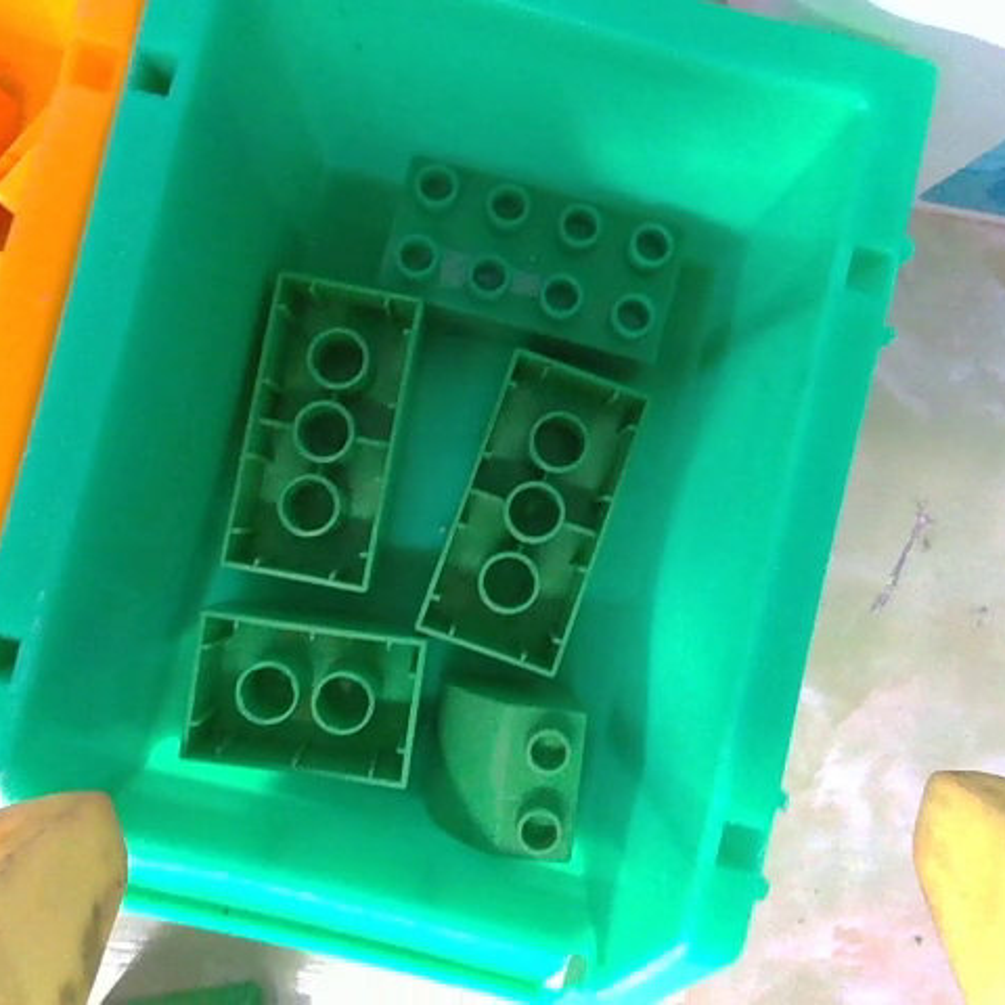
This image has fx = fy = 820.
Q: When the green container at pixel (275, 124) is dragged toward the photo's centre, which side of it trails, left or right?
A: left
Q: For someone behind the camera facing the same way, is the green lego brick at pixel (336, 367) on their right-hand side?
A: no
